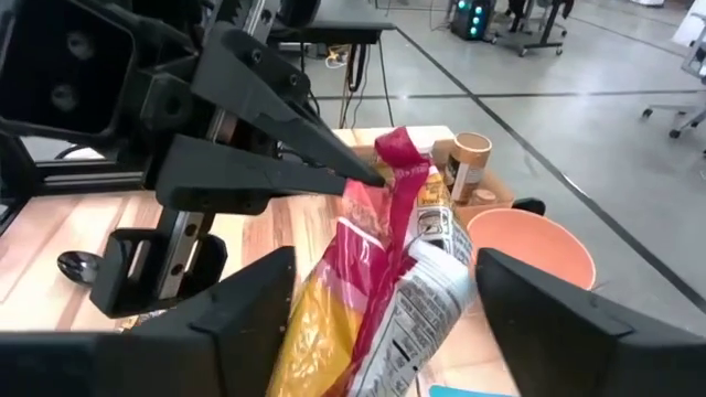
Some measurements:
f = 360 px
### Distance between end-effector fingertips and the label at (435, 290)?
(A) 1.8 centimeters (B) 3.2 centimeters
A

